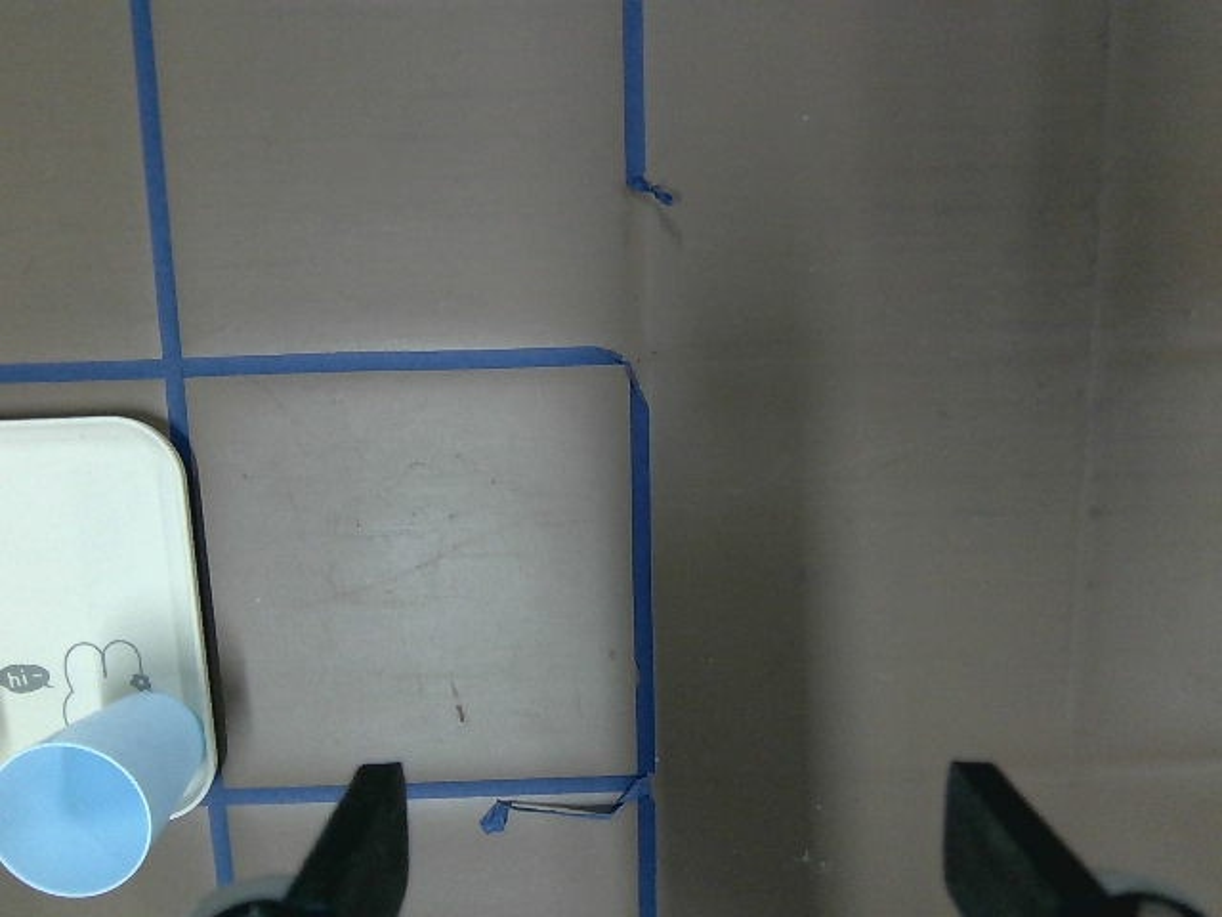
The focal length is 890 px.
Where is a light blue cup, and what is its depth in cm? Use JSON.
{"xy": [90, 793], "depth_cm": 46.1}
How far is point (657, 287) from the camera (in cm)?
45.5
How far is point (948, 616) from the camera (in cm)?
48.5
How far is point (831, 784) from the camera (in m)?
0.499
